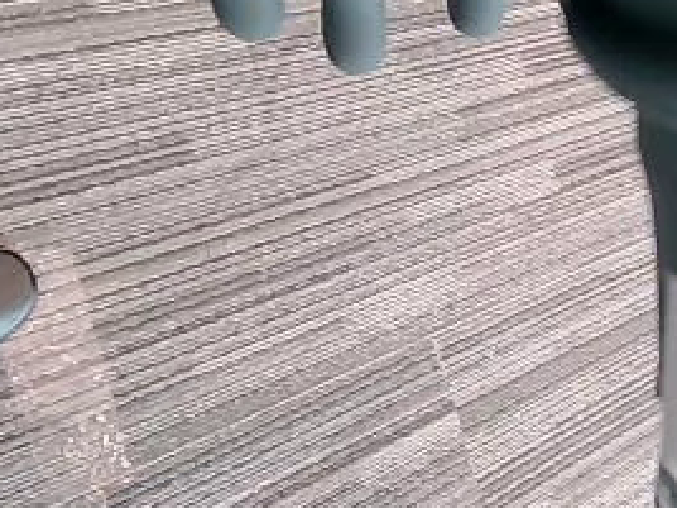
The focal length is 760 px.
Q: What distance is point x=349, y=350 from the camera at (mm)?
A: Approximately 666 mm
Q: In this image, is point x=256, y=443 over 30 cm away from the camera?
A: Yes
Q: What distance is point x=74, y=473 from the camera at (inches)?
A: Approximately 23.6 in
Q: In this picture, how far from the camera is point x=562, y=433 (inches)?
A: Approximately 28.9 in
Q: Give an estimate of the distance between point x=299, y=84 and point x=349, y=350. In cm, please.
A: Approximately 22.9 cm
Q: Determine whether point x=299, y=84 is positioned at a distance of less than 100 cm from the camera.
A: Yes
